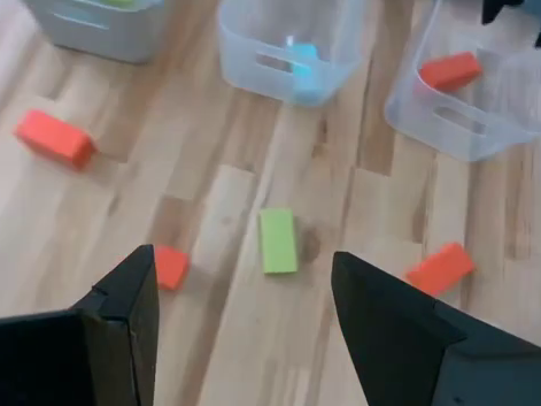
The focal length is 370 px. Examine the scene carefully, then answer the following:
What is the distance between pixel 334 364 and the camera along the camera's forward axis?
13.20 inches

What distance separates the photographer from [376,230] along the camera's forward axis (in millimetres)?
387

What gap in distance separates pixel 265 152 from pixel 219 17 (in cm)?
13.5

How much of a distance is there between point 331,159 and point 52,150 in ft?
0.905

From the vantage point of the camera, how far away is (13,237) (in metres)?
0.316

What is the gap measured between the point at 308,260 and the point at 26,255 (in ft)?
0.847

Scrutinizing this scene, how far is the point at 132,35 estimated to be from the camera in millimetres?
354

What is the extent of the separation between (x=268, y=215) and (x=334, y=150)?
4.47 inches

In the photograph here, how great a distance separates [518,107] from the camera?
1.563 ft

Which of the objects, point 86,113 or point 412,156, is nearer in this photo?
point 86,113

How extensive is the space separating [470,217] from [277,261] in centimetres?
22.1

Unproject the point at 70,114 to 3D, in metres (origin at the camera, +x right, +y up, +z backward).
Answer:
(-0.205, 0.091, -0.365)

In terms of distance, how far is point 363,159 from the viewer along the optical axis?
16.26 inches

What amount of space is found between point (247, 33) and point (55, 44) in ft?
0.707

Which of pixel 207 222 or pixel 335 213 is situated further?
pixel 335 213

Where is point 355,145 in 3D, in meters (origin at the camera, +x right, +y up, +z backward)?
(0.092, 0.063, -0.417)

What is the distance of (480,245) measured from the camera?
0.404 m

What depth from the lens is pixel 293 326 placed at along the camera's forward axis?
339mm

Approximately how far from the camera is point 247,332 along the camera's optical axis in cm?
32.9

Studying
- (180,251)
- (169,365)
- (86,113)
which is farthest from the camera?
(86,113)

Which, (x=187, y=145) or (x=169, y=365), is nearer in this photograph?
(x=169, y=365)

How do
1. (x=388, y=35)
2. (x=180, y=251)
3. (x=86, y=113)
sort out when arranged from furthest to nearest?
(x=388, y=35) → (x=86, y=113) → (x=180, y=251)

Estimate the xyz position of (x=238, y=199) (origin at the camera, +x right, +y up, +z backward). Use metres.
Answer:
(-0.033, 0.003, -0.370)
